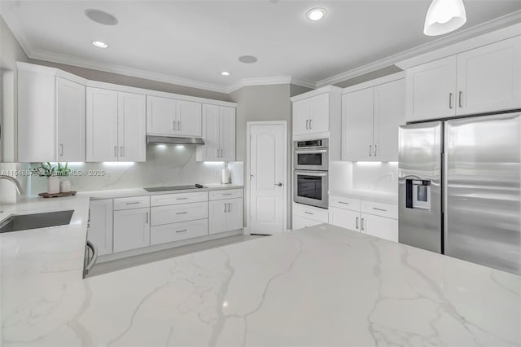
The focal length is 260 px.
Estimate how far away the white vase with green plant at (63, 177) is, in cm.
340.5
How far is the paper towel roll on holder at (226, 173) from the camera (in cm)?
485.2
